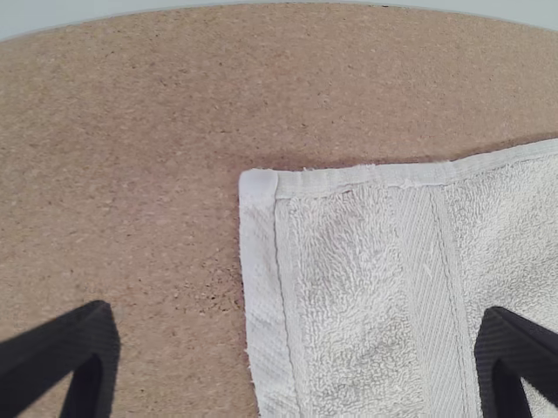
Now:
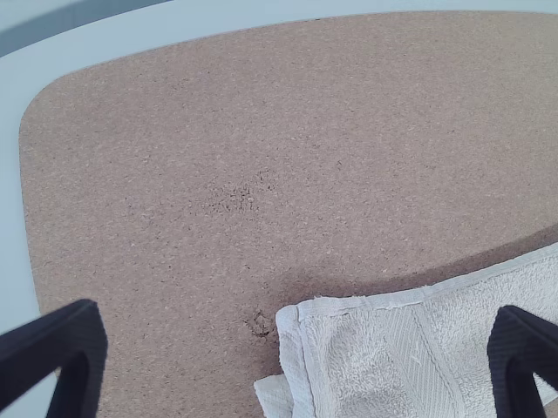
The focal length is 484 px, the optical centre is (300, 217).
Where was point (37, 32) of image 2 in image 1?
out of view
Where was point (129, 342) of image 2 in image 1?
out of view
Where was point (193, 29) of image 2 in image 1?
out of view
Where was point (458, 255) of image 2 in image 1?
hidden
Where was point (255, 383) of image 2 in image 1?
out of view
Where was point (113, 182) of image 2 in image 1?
[53, 239]
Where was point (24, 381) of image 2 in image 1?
on the gripper
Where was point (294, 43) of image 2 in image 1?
[352, 33]
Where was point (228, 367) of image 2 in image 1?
out of view
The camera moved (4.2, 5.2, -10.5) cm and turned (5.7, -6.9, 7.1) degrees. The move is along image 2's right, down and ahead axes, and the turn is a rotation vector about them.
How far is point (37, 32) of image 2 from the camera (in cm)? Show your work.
Match in image 1: out of view, so can't triangulate
Depth by eye ≈ 55.3 cm
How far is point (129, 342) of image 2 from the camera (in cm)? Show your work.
Match in image 1: out of view, so can't triangulate
Depth by eye ≈ 23.1 cm
